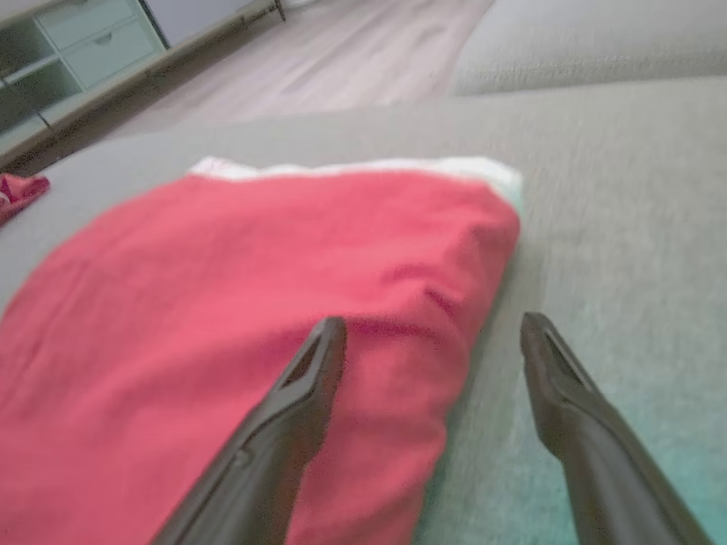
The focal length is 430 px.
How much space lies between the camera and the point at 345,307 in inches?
4.45

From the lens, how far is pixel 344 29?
2238 millimetres

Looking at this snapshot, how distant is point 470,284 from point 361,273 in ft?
0.098

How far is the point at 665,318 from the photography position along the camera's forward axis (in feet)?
0.387

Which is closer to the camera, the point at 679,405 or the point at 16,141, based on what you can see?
the point at 679,405

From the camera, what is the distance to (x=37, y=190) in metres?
0.420

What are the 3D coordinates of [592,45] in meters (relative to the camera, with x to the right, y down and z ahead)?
(0.218, -0.218, 0.394)

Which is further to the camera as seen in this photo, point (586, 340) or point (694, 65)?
point (694, 65)

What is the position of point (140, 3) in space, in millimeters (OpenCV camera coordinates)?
(-944, -1146, 2016)

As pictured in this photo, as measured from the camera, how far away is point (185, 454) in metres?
0.106

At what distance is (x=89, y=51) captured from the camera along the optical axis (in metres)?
1.878

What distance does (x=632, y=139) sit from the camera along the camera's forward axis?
0.635 ft

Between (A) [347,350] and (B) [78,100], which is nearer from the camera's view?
(A) [347,350]

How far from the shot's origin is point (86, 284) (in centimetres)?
15.3

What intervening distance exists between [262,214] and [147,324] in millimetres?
49

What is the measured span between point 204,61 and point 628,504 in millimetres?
2898

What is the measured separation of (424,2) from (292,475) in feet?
8.456

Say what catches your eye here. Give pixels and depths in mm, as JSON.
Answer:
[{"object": "mint-green drawer cabinet", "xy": [92, 30], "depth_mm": 1880}]
